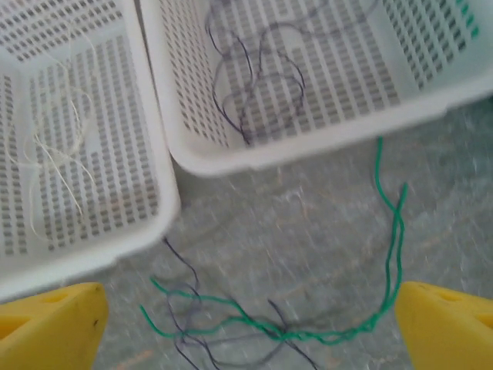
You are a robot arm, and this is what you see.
pointing at the white basket at column 417, row 61: required horizontal and vertical move Answer: Right: 16.3 cm / up: 5.1 cm.
Depth estimate for the white basket at column 417, row 61, please. Answer: 29.1 cm.
